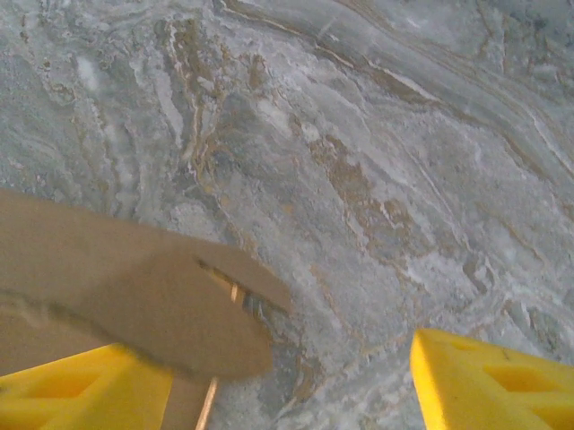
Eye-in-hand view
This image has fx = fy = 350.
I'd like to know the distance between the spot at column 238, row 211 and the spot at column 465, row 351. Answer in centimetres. 20.6 cm
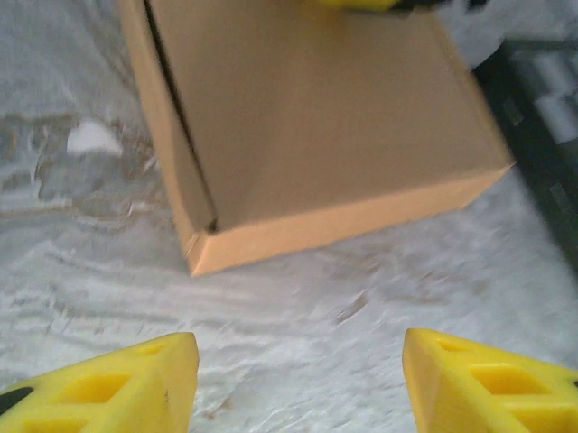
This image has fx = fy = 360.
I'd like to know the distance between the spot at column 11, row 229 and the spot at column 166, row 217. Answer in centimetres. 5.6 cm
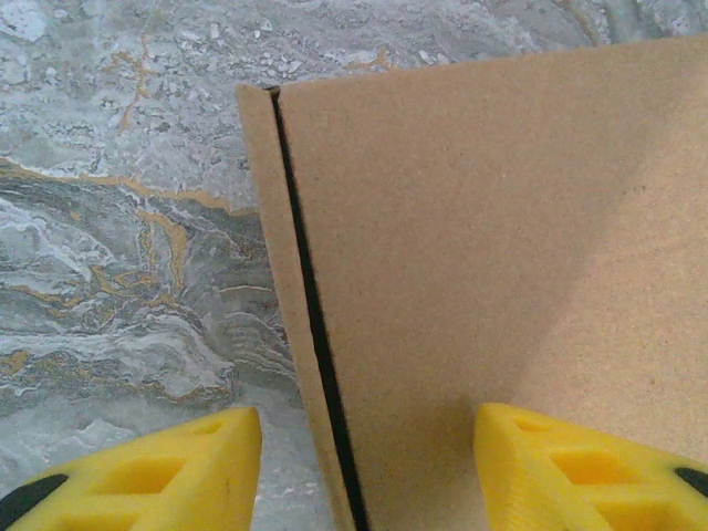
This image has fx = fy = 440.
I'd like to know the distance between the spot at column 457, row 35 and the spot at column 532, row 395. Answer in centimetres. 10.5 cm
